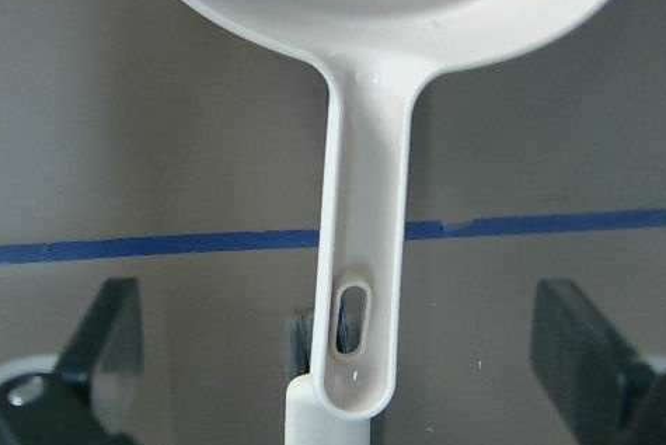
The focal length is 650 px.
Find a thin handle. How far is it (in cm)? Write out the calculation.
Location: (370, 98)
Edge pixels: (356, 418), (376, 67)
Size in the image = √((376 − 356)² + (418 − 67)²) = 352 px
True size ≈ 13.0 cm
Distance from the camera = focal length × true size ÷ size in the image = 650 × 13.0 ÷ 352 = 24.0 cm
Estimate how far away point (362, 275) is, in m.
0.24
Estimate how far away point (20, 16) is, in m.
0.27
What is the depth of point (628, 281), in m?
0.33
